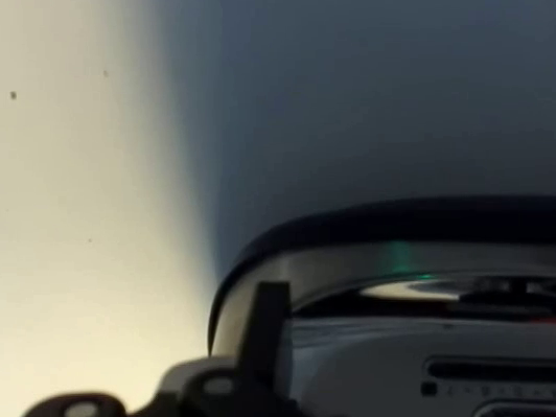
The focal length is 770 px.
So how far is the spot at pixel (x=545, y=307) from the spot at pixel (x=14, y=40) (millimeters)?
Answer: 138
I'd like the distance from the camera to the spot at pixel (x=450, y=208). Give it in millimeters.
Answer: 194
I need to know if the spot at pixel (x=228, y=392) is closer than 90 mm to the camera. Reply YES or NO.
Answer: NO
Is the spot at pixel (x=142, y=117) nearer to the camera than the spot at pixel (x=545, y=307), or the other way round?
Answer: spot at pixel (x=545, y=307)
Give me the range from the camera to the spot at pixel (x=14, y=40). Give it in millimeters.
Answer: 189
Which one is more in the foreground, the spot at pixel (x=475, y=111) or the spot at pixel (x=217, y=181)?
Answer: spot at pixel (x=475, y=111)
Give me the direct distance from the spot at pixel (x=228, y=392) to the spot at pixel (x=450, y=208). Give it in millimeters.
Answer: 99
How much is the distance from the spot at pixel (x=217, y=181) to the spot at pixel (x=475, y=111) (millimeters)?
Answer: 71
